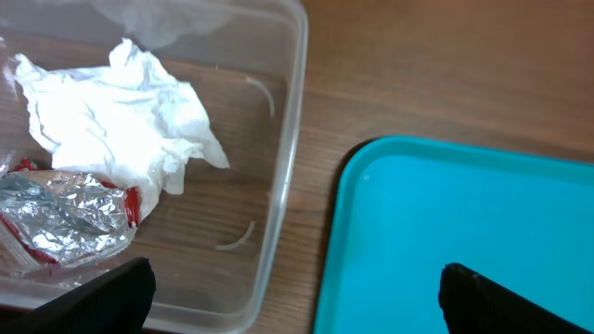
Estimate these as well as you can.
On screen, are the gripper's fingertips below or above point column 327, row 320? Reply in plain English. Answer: The gripper's fingertips appear above point column 327, row 320 in the photo.
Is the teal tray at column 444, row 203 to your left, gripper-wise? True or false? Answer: false
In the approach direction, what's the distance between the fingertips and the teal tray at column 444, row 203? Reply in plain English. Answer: 14.3 cm ahead.
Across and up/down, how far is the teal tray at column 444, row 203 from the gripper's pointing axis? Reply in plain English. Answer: Move 12.3 cm to the right and 6.6 cm down.
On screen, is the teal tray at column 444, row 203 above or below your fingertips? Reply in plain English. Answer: In the photo, the teal tray at column 444, row 203 is above the fingertips.
